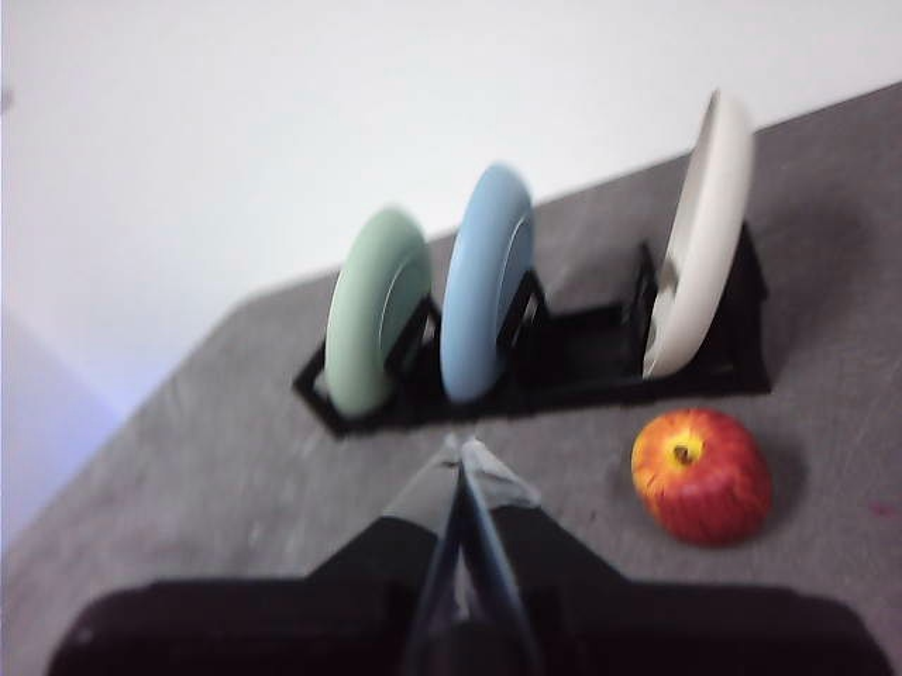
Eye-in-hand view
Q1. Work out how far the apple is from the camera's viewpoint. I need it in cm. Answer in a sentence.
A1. The apple lies at roughly 32.9 cm from the camera.

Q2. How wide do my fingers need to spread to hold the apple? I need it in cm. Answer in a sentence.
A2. The apple is approximately 6.4 cm in width.

